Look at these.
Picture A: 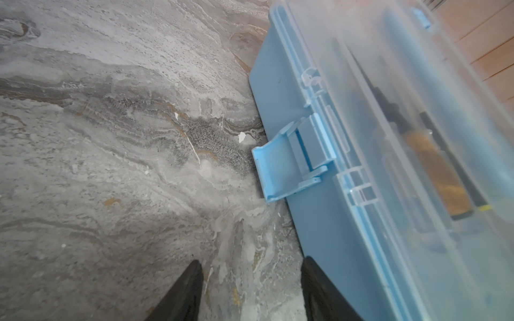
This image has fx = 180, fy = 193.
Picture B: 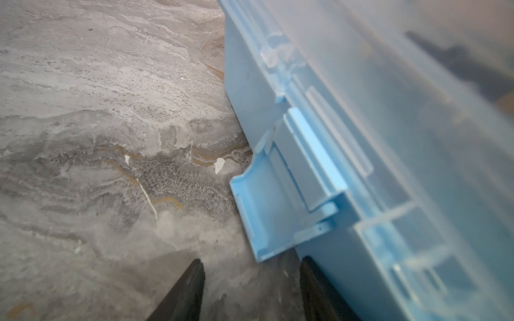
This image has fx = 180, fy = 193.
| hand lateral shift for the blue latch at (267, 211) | right: 1.0 cm |
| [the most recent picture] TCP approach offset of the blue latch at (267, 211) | 1.7 cm |
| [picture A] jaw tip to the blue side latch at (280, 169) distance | 8.1 cm |
